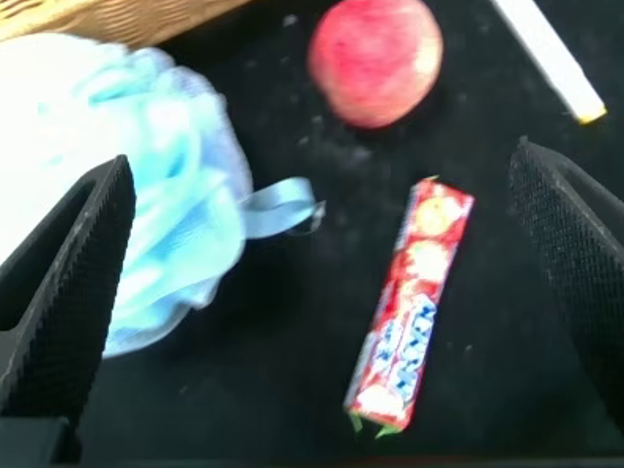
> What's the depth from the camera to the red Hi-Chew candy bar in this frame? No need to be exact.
26 centimeters.
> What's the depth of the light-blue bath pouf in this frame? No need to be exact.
18 centimeters.
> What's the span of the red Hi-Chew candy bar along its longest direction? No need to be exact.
13 centimeters.
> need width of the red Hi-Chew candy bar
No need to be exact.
3 centimeters.
